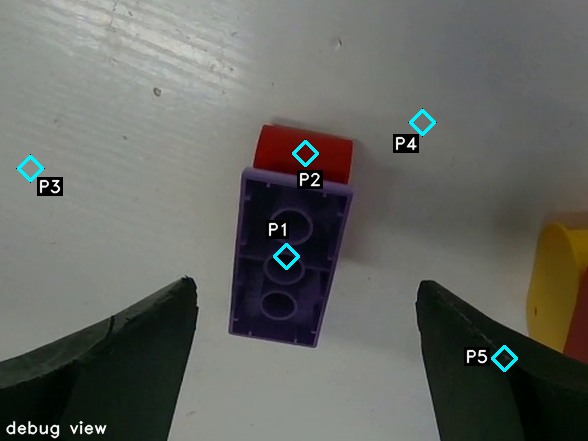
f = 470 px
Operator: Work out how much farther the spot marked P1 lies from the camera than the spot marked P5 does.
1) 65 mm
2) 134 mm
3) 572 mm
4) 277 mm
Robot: 1)
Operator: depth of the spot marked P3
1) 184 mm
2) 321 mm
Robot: 1)
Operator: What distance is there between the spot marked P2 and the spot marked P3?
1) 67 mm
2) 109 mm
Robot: 2)
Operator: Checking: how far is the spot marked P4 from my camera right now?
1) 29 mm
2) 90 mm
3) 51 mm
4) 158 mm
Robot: 4)
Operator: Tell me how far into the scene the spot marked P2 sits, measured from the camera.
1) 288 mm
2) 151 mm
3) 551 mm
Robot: 2)
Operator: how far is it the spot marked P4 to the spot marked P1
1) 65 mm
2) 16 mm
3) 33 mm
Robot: 1)
